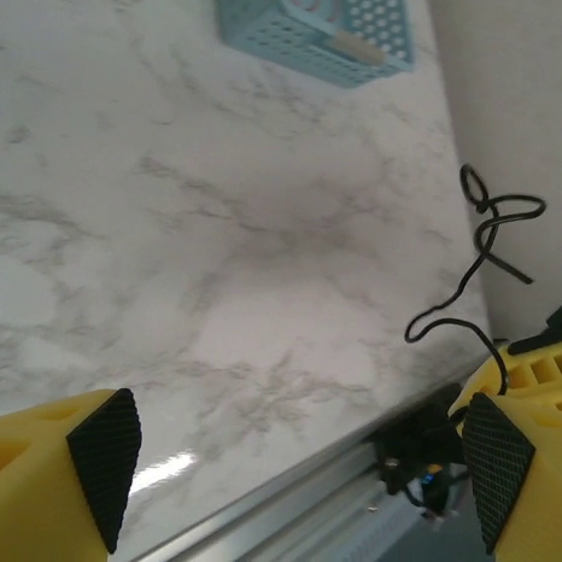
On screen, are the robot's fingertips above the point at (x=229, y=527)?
yes
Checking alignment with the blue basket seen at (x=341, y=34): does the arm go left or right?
right
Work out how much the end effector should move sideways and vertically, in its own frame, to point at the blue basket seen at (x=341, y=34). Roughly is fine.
right: 1 inch / up: 2 inches
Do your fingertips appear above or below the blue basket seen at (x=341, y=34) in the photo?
below
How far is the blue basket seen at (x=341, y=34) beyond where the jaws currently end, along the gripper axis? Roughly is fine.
15 inches
